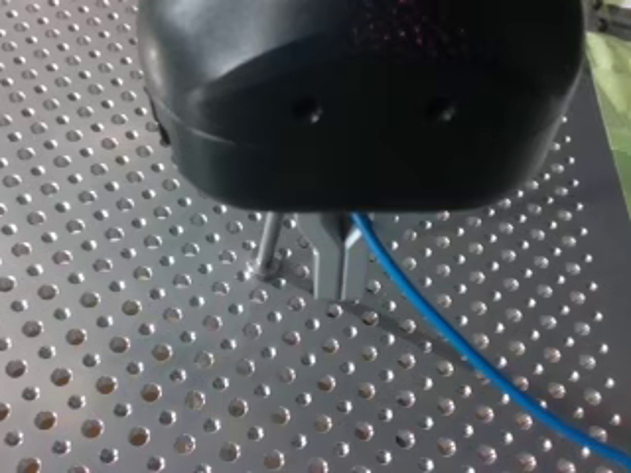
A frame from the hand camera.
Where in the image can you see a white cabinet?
There isn't a white cabinet in this view.
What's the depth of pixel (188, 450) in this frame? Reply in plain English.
From the look of it, pixel (188, 450) is 26.0 cm from the camera.
